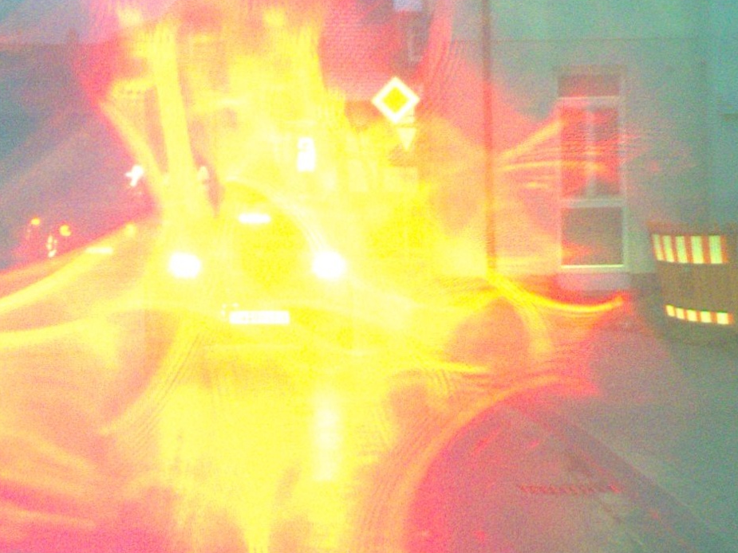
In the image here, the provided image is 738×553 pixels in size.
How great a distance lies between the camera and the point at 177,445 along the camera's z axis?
22959 millimetres

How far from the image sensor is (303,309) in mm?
23095

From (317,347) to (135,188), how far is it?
1291 inches

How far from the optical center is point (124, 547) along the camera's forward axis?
11.5 meters

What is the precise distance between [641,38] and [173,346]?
44.1ft

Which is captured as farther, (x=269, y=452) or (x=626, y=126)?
(x=626, y=126)

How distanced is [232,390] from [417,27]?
22543 millimetres

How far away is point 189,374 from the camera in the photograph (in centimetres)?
2288

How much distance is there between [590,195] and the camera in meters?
35.1

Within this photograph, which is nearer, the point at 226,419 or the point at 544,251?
the point at 226,419

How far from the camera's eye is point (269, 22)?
1766 inches

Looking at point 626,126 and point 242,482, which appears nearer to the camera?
point 242,482

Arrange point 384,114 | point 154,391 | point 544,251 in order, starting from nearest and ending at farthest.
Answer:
point 154,391
point 544,251
point 384,114

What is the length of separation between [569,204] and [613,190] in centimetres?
63

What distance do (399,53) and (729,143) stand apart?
11.1 m

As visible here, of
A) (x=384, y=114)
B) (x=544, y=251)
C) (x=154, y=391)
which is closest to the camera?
(x=154, y=391)

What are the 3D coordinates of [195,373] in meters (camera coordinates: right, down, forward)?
(-1.45, 0.81, 22.99)

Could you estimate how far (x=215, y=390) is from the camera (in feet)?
75.4

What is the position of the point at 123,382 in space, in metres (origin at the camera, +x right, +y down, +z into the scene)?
(-2.06, 0.88, 23.06)

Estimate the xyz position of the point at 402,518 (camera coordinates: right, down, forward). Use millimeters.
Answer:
(553, 3951, 45039)

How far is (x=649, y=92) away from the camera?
35111mm

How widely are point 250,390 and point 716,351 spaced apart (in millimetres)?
4710

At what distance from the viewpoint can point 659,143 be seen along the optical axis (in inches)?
1380
